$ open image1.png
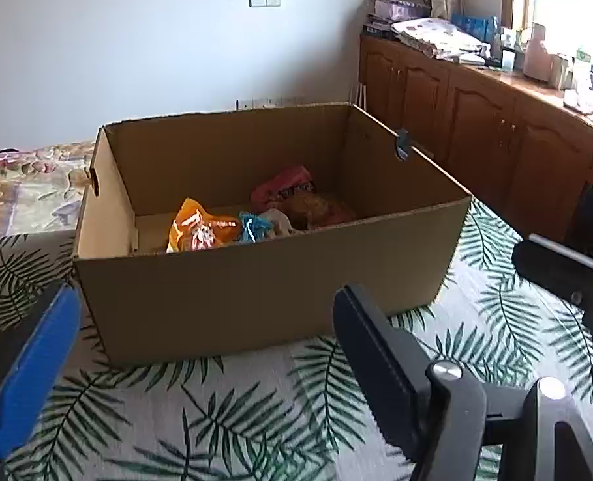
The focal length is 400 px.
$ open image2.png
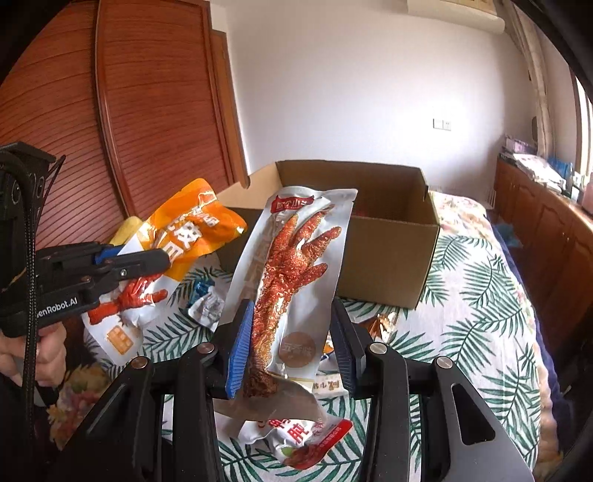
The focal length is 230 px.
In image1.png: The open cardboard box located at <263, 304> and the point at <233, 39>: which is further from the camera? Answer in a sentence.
The point at <233, 39> is further.
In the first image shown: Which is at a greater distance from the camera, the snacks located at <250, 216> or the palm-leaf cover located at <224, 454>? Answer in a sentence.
The snacks are further.
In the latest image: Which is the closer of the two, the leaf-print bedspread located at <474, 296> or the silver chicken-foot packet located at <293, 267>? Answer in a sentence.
It's the silver chicken-foot packet.
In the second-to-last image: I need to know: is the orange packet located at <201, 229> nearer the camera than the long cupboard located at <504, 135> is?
yes
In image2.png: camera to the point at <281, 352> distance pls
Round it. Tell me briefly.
Roughly 11 cm from the viewpoint.
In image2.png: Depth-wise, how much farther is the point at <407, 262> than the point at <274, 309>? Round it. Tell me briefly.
Estimated 10 cm.
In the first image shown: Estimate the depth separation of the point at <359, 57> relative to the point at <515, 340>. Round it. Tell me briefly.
184 cm more distance.
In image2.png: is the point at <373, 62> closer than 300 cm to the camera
yes
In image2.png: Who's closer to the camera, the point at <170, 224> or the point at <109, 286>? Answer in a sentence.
The point at <109, 286> sits closer.
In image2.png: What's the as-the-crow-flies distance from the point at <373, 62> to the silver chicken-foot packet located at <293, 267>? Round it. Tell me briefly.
About 206 cm apart.
